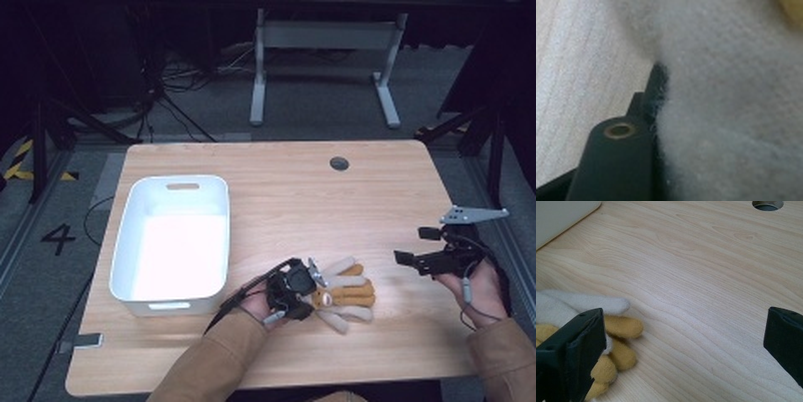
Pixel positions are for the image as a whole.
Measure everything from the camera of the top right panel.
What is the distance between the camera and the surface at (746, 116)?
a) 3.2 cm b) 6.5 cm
b
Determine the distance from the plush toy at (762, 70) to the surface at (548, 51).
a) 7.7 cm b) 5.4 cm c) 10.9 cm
a
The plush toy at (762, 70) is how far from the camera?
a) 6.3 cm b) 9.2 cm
a
